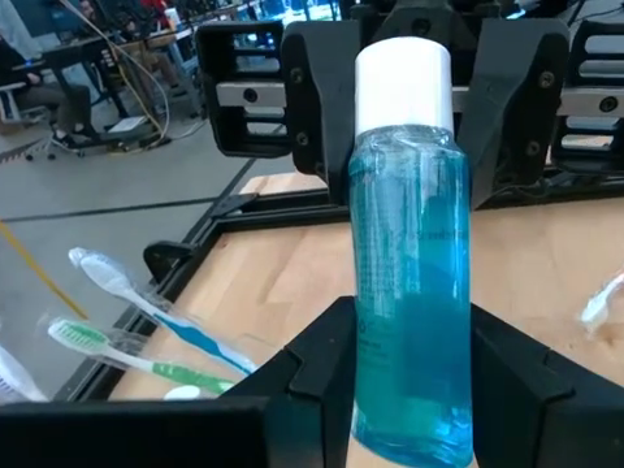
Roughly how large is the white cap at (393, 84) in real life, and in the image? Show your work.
True span ≈ 2.2 cm
Opposite edges: (356, 86), (451, 82)
Span in pixels = √((451 - 356)² + (86 - 82)²) = 95 px
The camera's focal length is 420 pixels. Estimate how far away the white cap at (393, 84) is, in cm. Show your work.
Distance from the camera = focal length · true span / span in pixels = 420 · 2.2 / 95 = 9.7 cm
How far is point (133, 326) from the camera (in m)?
0.458
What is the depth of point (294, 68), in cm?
15.6
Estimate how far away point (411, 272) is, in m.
0.088
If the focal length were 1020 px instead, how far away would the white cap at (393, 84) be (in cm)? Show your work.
Distance from the camera = focal length · true span / span in pixels = 1020 · 2.2 / 95 = 23.6 cm
